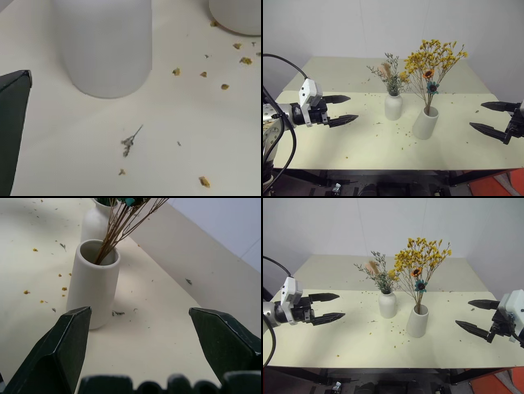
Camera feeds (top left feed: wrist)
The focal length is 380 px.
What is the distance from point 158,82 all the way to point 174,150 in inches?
2.62

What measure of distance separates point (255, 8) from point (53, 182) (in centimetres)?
22.1

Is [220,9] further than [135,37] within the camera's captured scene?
Yes

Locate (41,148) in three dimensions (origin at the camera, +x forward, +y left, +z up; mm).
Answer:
(294, 70, -39)

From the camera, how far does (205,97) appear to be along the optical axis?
0.31 metres

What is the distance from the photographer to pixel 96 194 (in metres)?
0.27

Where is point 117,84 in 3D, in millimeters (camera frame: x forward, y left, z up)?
(305, 10, 11)

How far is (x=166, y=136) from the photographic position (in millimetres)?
294

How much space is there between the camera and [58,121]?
1.013ft

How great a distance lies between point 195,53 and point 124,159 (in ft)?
0.41

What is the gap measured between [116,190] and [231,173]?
0.08 metres

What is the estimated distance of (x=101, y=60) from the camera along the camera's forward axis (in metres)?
0.28

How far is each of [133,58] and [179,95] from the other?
5.5cm

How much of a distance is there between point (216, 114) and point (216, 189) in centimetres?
6.3

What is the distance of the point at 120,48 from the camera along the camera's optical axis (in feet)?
0.90

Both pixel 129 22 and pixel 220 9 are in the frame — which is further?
pixel 220 9

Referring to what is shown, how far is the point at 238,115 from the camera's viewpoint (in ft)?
0.99

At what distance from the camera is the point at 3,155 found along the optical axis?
0.08m

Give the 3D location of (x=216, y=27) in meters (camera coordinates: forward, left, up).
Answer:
(0.364, -0.084, 0.069)

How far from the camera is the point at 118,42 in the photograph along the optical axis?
268 mm
